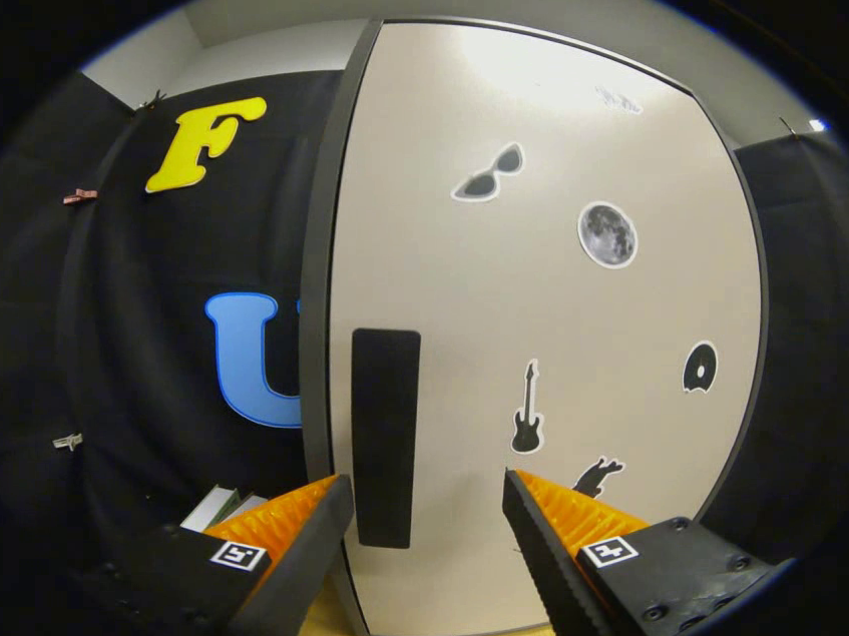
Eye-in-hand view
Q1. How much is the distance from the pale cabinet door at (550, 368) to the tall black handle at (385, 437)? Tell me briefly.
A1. Around 101 millimetres.

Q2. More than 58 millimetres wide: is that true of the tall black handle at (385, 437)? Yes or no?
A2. no

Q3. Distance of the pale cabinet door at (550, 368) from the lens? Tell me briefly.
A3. That's 174 millimetres.

